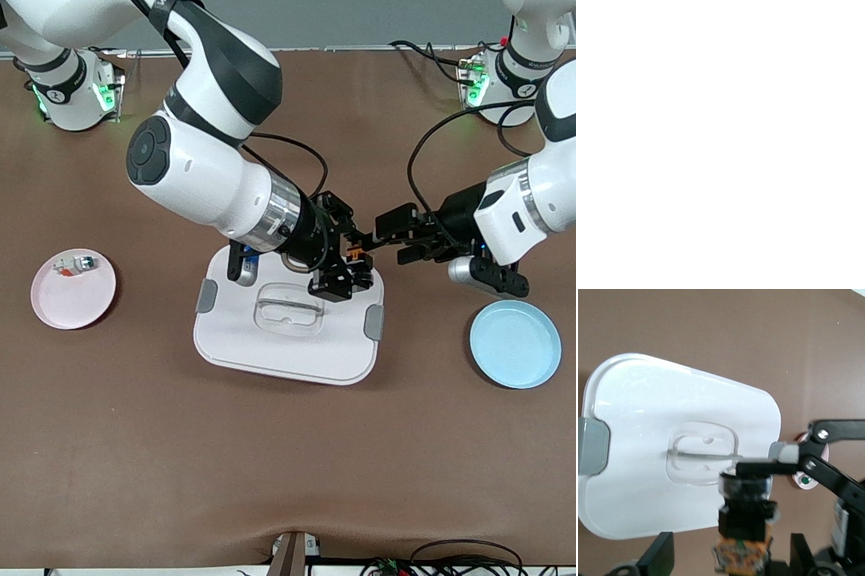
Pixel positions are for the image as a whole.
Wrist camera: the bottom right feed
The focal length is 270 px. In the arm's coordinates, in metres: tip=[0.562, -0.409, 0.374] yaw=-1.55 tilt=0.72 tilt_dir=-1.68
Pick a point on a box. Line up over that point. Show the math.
Box: at (649, 456)
Going straight down, the gripper lands at: (621, 481)
Error right in the image ≈ 0.037 m
Error up in the image ≈ 0.025 m
Image right, in the arm's axes = (cos(yaw), sin(yaw)) = (cos(-1.55), sin(-1.55)) = (0.021, -1.000)
Image up, in the arm's axes = (-sin(yaw), cos(yaw)) = (1.000, 0.021)
Move = error right * image right + error up * image up = 0.037 * (0.021, -1.000) + 0.025 * (1.000, 0.021) = (0.026, -0.036) m
Target = tip + move = (0.562, -0.409) + (0.026, -0.036) = (0.588, -0.445) m
Length of the move = sqrt(0.026^2 + (-0.036)^2) = 0.044 m
Lined up to begin with (within 0.02 m)? 0.044 >= 0.02, so no
